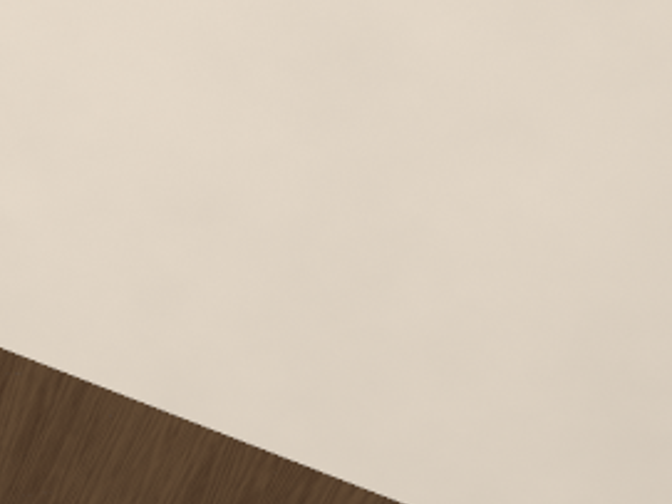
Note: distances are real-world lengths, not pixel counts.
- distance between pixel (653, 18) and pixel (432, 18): 0.050 m
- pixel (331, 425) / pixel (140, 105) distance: 0.112 m
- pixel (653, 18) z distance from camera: 0.389 m
